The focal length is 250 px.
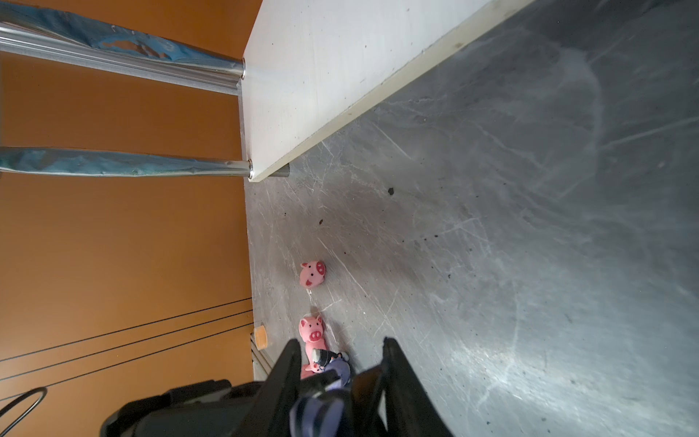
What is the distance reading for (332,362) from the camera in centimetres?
29.8

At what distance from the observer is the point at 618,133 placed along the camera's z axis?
0.113 meters

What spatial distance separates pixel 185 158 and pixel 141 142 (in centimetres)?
41.6

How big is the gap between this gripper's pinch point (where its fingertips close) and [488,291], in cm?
12.3

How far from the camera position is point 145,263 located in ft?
2.043

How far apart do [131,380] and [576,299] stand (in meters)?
0.861

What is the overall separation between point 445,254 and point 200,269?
0.698 m

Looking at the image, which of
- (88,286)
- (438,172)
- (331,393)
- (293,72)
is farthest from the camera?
(88,286)

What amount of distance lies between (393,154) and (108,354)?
77.9 centimetres

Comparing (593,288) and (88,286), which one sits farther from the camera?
(88,286)

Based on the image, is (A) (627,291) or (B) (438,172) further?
(B) (438,172)

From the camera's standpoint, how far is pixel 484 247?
0.166m

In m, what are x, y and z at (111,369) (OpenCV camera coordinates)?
(-0.542, 0.351, 0.579)

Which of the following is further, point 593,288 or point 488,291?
point 488,291

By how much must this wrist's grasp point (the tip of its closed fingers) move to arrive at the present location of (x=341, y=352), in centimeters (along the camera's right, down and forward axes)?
(0.1, 11.8, 21.8)

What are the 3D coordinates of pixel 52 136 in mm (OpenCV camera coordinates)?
(-647, -156, 548)

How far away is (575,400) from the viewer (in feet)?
0.430

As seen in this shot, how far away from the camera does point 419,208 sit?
0.685ft

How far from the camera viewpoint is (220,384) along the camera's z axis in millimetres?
154

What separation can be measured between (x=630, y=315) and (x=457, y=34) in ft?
0.477

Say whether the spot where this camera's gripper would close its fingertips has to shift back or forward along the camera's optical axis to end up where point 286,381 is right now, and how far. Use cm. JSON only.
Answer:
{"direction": "back", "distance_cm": 2.3}

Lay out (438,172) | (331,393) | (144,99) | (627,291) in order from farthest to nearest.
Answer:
(144,99), (438,172), (627,291), (331,393)

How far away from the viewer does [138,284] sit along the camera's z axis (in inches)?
24.17

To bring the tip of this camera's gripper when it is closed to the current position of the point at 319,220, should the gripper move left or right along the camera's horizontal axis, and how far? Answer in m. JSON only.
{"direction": "left", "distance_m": 0.030}

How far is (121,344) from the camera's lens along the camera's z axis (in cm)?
59.0

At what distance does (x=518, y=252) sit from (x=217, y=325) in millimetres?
777

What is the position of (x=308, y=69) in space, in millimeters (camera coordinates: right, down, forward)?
(-30, -121, 224)
